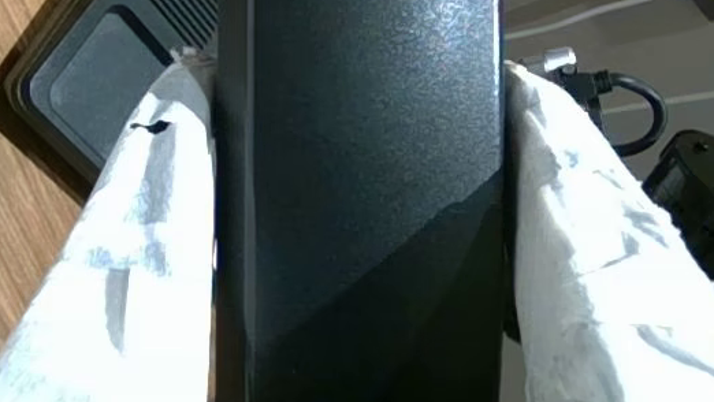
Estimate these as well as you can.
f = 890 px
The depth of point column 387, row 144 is 3.8 inches.
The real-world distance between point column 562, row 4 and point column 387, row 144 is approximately 33.7 inches.
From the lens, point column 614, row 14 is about 36.4 inches away.
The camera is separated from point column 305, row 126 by 3.8 inches.
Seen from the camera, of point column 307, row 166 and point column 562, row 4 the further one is point column 562, row 4.
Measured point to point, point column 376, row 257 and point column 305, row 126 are 0.6 inches apart.
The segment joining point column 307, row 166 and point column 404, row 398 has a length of 1.1 inches.
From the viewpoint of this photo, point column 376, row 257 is 3.8 inches away.
